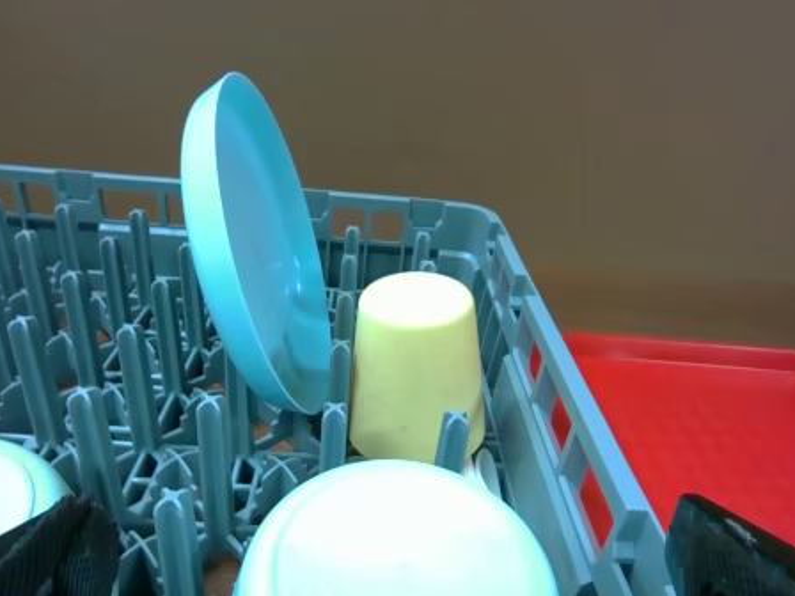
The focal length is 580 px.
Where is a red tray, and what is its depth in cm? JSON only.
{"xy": [769, 428], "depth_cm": 40.9}
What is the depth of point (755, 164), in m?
0.58
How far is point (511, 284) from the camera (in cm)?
36.5
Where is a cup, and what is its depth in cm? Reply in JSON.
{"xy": [417, 369], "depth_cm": 27.1}
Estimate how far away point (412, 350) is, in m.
0.27
